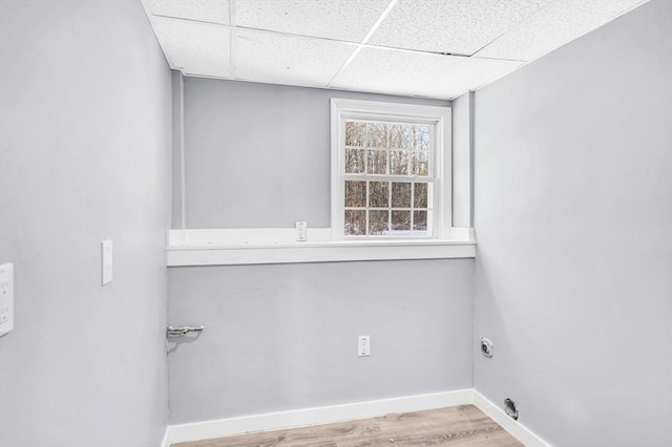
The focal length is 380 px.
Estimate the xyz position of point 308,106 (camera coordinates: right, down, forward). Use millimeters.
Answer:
(-191, -804, 2598)

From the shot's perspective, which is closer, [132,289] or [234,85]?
[132,289]

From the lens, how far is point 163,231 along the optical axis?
6.84 ft

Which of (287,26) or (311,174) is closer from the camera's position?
(287,26)

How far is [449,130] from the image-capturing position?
113 inches

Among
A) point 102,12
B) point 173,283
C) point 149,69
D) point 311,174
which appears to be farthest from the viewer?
point 311,174

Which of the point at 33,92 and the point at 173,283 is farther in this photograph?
the point at 173,283

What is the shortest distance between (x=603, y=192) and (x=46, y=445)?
213cm

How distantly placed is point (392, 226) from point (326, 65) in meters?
1.25

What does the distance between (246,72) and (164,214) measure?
1.00 meters

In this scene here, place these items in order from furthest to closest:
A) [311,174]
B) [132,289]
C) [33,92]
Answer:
[311,174] → [132,289] → [33,92]

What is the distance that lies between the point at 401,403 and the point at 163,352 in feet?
5.13

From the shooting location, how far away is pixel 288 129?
8.41 feet

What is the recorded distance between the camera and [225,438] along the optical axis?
2.27m

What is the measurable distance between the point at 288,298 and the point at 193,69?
1.52 meters

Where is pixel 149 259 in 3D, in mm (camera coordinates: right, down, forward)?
(-863, 168, 1753)

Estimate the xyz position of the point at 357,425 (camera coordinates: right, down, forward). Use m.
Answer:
(0.14, 1.29, 2.41)

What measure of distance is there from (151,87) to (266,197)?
38.4 inches

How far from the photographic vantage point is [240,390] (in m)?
2.32

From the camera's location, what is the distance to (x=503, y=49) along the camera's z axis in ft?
6.60

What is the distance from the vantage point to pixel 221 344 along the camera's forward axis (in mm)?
2293

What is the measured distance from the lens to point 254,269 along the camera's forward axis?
2.34 m

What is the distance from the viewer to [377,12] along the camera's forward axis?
165cm
